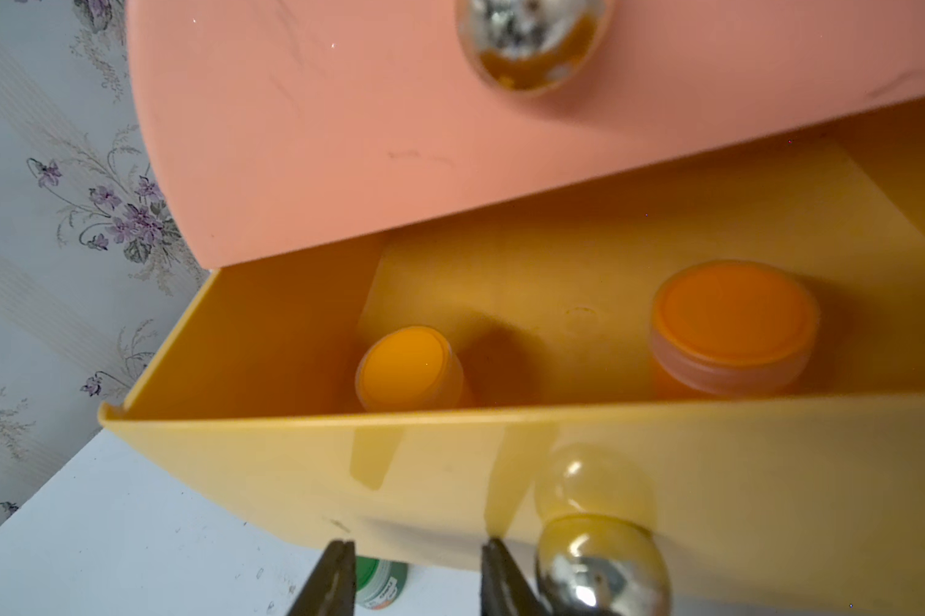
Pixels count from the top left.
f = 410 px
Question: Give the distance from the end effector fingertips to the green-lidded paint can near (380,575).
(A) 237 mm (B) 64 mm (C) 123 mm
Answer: (C)

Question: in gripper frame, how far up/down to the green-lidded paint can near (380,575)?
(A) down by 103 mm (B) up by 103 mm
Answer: (A)

